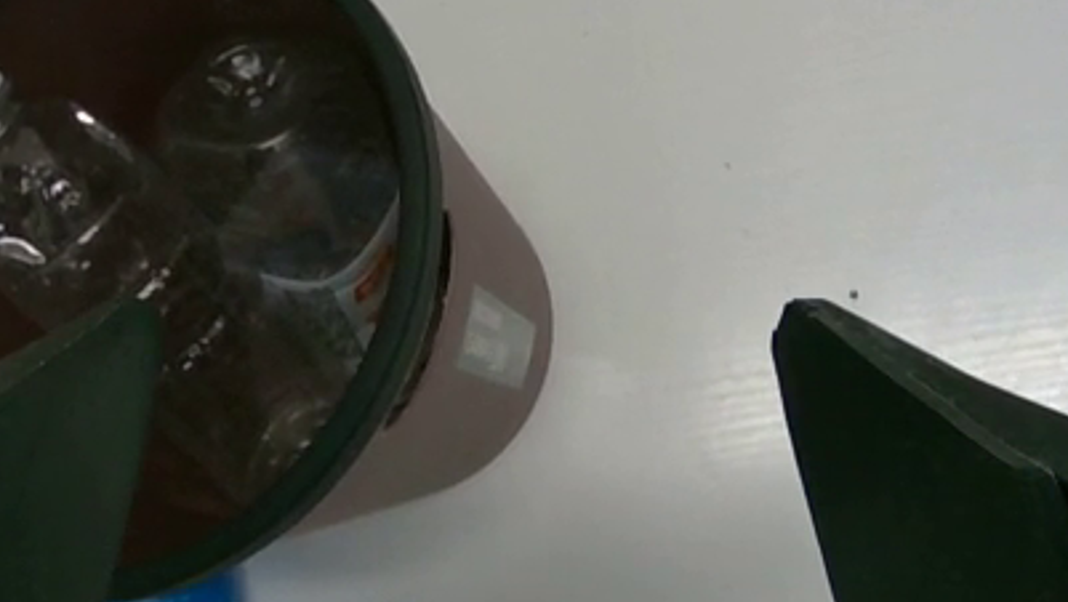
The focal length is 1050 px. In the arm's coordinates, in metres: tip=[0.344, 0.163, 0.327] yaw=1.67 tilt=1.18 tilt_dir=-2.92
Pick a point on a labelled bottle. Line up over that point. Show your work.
Labelled bottle: pixel (57, 209)
Going straight down, the gripper lands at: (694, 450)
Gap right in the image: about -0.163 m
Gap up in the image: about 0.061 m
Image right, in the arm's axes = (cos(yaw), sin(yaw)) = (cos(1.67), sin(1.67)) = (-0.099, 0.995)
Image up, in the arm's axes = (-sin(yaw), cos(yaw)) = (-0.995, -0.099)
Move = gap right * image right + gap up * image up = -0.163 * (-0.099, 0.995) + 0.061 * (-0.995, -0.099) = (-0.045, -0.168) m
New position = tip + move = (0.344, 0.163) + (-0.045, -0.168) = (0.299, -0.005) m
Distance to move = sqrt((-0.045)^2 + (-0.168)^2) = 0.174 m
Already lined up (within 0.02 m)? 0.174 >= 0.02, so no
